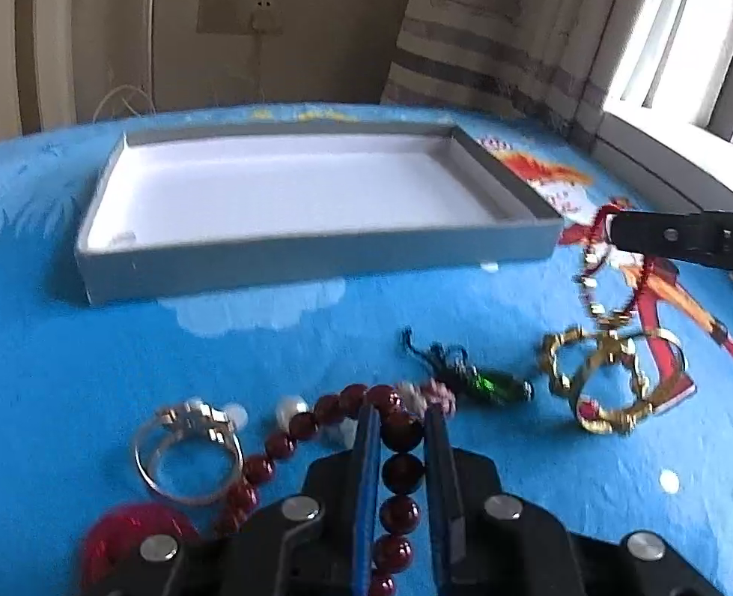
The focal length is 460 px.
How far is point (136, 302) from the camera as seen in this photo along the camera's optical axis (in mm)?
220

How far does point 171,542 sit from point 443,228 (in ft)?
0.714

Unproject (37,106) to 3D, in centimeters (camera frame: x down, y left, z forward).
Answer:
(-37.6, 65.6, 68.3)

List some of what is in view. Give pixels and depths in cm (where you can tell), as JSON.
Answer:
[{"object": "red rose ornament", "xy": [128, 537]}, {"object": "pearl", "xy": [290, 408]}, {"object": "green pendant", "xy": [497, 387], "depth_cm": 20.2}, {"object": "gold bangle", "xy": [603, 387]}, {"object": "grey tray", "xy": [323, 253], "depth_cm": 23.9}, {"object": "ring", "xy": [189, 457]}]

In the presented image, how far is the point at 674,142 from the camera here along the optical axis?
441 mm

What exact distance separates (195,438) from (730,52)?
0.973 meters

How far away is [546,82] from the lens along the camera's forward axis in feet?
1.887

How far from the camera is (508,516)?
68 millimetres

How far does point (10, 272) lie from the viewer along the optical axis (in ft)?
0.727

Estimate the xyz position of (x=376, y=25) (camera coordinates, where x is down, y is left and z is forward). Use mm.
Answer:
(-588, -13, 878)

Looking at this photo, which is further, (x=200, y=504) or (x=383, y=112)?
(x=383, y=112)

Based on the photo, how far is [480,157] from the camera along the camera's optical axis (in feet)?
1.209

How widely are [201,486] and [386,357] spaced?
0.340 ft

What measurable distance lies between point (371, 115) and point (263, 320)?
33.4cm

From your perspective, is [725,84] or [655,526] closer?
[655,526]

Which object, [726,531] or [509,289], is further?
[509,289]

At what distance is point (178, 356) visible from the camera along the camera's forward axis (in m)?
0.199

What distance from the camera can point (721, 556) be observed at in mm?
140
